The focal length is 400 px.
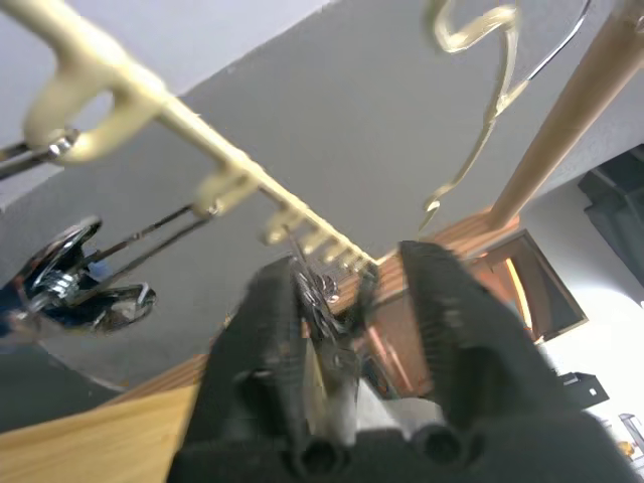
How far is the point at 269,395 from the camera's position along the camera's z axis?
0.071 meters

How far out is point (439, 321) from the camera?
0.257ft

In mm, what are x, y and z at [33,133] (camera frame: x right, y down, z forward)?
(-75, -28, 102)

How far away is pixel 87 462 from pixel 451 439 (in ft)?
1.084

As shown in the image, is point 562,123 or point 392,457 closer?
point 392,457

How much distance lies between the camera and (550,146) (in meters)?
0.300

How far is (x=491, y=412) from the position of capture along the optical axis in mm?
65

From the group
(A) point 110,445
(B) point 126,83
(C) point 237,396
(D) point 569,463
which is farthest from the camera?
(A) point 110,445

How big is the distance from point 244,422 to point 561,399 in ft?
0.172

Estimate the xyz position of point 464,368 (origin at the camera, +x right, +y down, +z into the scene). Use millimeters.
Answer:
(25, 23, 71)

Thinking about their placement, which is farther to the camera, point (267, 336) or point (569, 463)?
point (267, 336)

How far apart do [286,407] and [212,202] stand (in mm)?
70

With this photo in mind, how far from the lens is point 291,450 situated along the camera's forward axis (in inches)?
2.24

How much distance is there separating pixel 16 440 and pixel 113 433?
0.078 m

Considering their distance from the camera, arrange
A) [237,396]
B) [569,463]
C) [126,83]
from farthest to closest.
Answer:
[126,83]
[237,396]
[569,463]

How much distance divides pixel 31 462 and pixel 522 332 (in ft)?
1.036

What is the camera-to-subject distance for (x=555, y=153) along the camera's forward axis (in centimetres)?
30.3

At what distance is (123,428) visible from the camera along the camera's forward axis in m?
0.331

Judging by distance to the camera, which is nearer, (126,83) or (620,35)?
(126,83)

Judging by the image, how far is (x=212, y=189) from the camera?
12.0 centimetres

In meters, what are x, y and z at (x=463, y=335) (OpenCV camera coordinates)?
(0.026, 0.017, 0.073)

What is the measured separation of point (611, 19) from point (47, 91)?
25.3cm

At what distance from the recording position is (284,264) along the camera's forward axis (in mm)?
109
